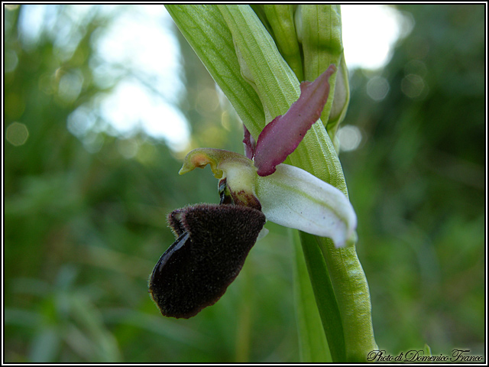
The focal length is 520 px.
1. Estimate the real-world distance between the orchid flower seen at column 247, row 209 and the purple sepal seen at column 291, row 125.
0.3in.
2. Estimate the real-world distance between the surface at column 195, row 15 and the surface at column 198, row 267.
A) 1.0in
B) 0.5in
A
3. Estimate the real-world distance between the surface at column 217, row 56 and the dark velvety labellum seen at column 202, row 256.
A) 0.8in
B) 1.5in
A
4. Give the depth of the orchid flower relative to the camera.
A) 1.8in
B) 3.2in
A
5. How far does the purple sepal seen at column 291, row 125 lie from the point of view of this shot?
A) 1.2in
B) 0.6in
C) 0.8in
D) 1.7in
D
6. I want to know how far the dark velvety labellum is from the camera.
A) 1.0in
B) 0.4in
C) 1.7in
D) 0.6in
C
